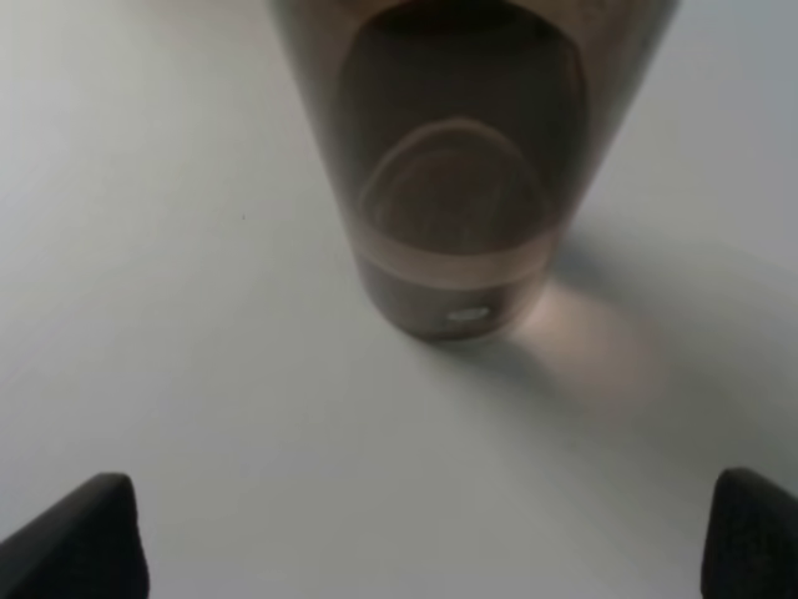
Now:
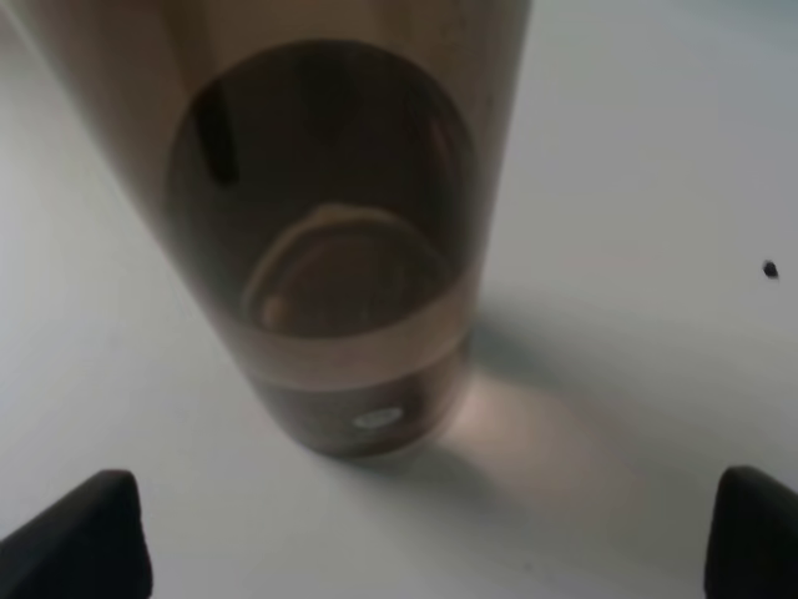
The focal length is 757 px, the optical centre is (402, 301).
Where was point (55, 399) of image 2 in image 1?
[192, 259]
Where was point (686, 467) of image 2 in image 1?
[720, 385]
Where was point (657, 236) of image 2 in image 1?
[735, 176]
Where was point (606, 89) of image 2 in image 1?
[713, 23]
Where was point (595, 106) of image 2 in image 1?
[699, 40]
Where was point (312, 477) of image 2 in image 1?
[399, 351]
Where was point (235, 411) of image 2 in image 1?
[339, 288]
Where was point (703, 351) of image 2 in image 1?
[757, 287]
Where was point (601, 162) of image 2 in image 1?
[695, 97]
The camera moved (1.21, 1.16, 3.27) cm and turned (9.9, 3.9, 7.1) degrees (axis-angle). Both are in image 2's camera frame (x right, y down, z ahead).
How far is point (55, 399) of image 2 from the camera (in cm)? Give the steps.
Match in image 1: (192, 259)
Lens distortion: small
Without the rotation = (192, 259) rotated by (-9.9, -3.9, -7.1) degrees = (138, 421)
Parallax in x = 138 - 55 = 83 px
Pixels from centre = 138 - 402 = -264 px
Depth = (focal length * move right - pixels from centre * move ahead) / parallax = (757 * 1.21 - (-264) * 3.27) / 83 = (915.97 - (-863.28)) / 83 = 1779.25 / 83 = 21.4 cm
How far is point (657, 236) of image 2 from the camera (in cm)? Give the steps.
Match in image 1: (735, 176)
Lens distortion: small
Without the rotation = (735, 176) rotated by (-9.9, -3.9, -7.1) degrees = (661, 274)
Parallax in y = 274 - 236 = 38 px
Pixels from centre = 274 - 301 = -27 px
Depth = (focal length * move down - pixels from centre * move ahead) / parallax = (757 * 1.16 - (-27) * 3.27) / 38 = (878.12 - (-88.29)) / 38 = 966.41 / 38 = 25.4 cm
